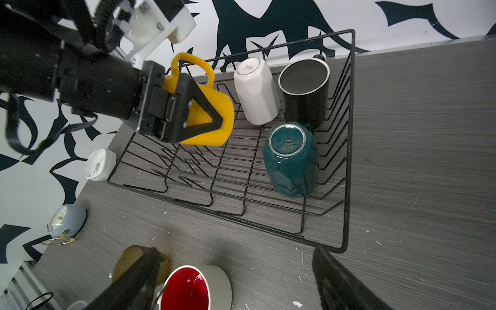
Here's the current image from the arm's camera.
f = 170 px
Q1. Is 0.2 m of forward travel enough to carry the fingertips beyond the point where they line up with the black mug @ x=303, y=78?
A1. No

Q2. Would a person carrying the teal mug @ x=290, y=147 over to the yellow mug @ x=214, y=138 have to move it toward the right or the left side of the photo?
A2. Left

Q3. Would a straight-line move of 0.7 m from the gripper's fingertips be enough to reach the white mug @ x=254, y=82?
A3. Yes

Q4. Toward which side of the frame must the yellow mug @ x=214, y=138 be moved to get to the black mug @ x=303, y=78? Say left or right.
A4. Right

